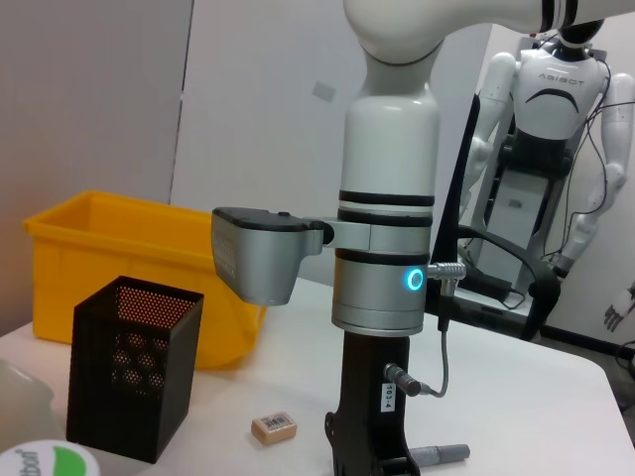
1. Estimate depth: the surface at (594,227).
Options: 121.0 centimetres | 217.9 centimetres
217.9 centimetres
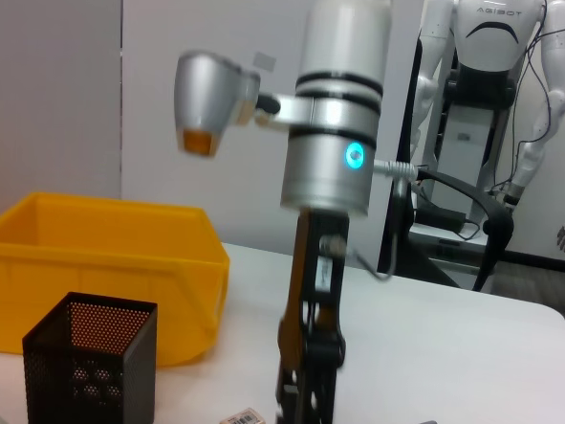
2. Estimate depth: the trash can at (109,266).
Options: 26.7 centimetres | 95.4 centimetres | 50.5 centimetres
50.5 centimetres
